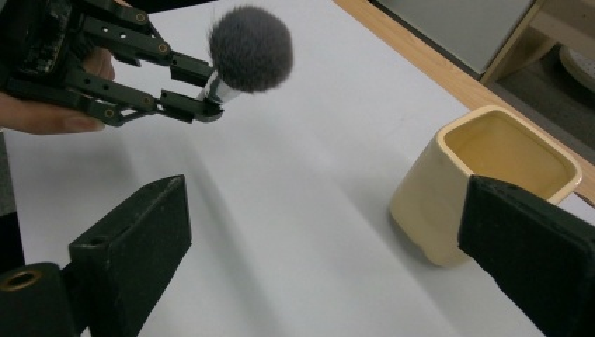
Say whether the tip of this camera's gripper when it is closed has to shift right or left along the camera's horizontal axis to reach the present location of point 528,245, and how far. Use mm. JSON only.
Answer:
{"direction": "right", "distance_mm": 44}

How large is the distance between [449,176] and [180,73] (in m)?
0.194

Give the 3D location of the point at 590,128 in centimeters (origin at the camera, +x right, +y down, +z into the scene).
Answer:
(130.0, -17.6, 134.5)

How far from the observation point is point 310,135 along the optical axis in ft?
1.152

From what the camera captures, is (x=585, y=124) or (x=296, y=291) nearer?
(x=296, y=291)

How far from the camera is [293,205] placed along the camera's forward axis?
295mm

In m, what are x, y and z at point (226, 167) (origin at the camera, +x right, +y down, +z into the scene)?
(-0.072, 0.000, 0.314)

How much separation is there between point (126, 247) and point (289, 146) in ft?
0.921

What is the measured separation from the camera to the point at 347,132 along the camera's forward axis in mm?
359

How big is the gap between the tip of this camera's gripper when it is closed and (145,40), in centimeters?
15.6

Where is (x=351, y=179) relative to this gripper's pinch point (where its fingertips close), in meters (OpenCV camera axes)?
(0.048, 0.005, 0.208)

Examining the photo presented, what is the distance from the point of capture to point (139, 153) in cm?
31.5

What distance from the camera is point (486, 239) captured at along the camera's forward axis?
0.081 m

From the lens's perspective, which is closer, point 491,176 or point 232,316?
point 232,316

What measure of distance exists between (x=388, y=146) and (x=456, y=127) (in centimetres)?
13.3

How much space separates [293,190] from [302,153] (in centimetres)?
4.8

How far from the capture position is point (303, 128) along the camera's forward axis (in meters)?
0.357

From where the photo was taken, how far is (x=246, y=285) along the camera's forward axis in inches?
9.76

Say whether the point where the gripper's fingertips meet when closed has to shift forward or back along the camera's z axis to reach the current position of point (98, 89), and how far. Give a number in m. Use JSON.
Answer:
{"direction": "forward", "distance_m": 0.066}

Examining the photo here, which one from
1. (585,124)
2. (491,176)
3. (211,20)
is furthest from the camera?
(585,124)

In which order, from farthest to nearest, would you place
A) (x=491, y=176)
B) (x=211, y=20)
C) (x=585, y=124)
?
(x=585, y=124), (x=211, y=20), (x=491, y=176)

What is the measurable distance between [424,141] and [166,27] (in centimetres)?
39.8

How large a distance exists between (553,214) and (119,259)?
3.65 inches

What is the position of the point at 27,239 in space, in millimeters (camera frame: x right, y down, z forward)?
(-225, 59, 253)

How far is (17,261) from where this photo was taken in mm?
251

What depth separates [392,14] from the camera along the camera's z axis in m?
1.645

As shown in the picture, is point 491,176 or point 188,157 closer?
point 491,176
